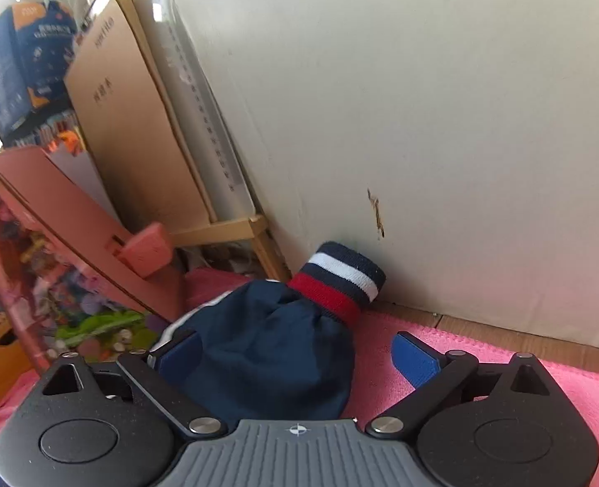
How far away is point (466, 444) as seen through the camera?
43mm

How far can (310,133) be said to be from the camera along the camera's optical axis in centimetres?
16.3

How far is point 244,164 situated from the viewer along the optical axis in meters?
0.216

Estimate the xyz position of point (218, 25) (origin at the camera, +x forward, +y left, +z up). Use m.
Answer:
(0.157, 0.050, 0.139)

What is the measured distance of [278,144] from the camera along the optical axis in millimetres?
185

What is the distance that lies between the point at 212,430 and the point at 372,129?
0.134m

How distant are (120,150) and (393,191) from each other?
264 mm

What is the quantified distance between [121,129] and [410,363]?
0.976 ft

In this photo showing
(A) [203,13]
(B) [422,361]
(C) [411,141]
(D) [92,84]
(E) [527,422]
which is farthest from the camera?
(D) [92,84]

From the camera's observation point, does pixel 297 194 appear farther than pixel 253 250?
No

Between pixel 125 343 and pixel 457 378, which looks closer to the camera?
pixel 457 378

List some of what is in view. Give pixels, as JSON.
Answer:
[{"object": "wall", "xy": [415, 120]}]

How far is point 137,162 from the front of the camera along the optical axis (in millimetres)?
261

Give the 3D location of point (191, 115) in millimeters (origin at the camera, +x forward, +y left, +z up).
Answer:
(212, 81, 97)

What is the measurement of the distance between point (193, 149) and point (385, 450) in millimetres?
236

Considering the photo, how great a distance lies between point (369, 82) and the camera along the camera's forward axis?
125 millimetres

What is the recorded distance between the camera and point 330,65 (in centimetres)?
13.3

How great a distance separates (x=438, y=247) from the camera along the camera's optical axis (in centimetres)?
14.2
